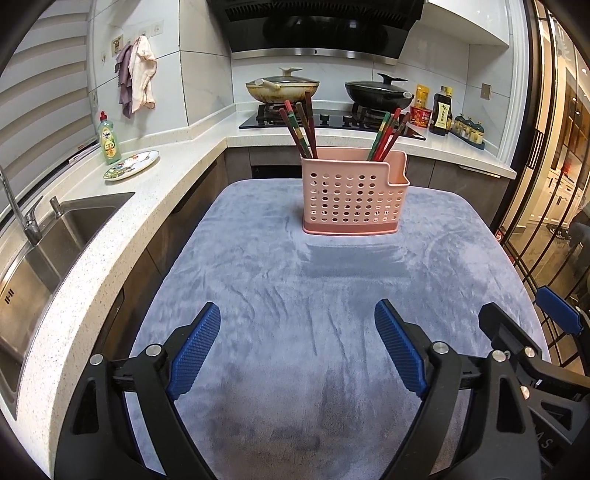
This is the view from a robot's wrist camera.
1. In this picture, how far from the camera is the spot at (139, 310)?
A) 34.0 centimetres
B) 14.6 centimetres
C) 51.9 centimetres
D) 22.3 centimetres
A
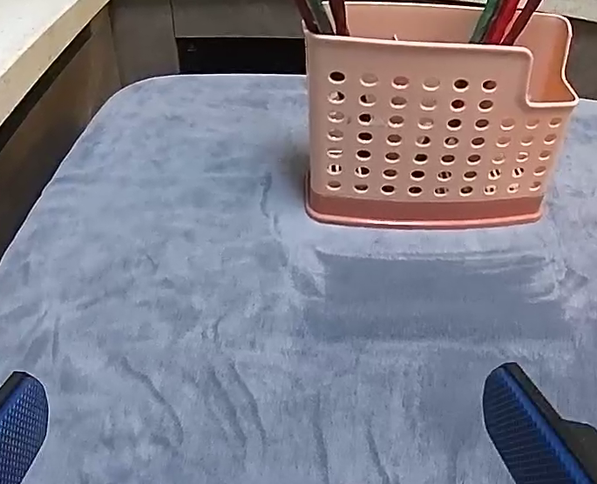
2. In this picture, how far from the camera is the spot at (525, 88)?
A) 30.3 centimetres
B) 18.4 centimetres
A
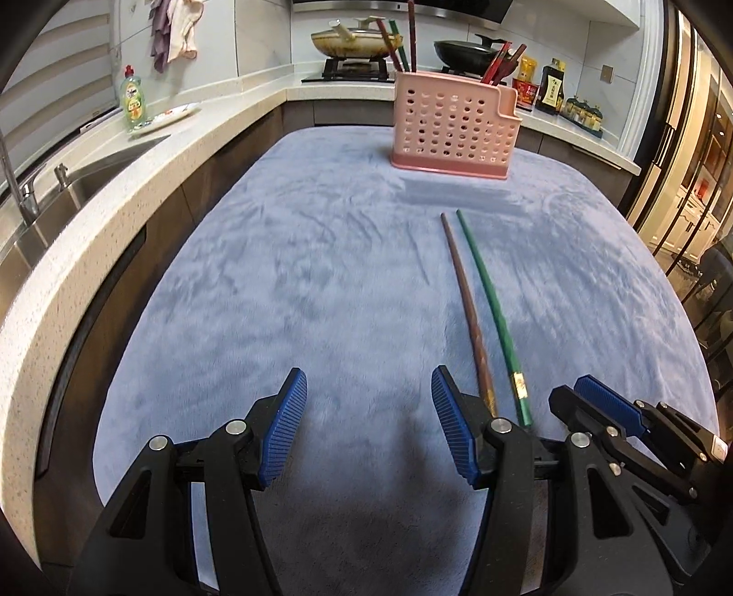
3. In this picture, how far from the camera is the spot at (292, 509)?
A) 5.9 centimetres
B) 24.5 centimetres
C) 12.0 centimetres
C
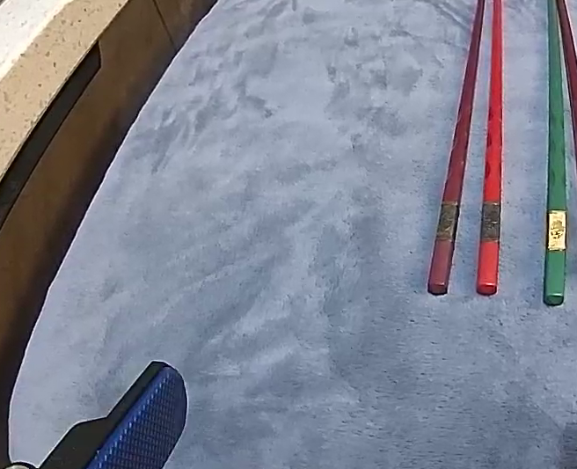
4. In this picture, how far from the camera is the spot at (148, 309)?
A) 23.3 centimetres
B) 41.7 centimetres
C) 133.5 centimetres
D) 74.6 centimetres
A
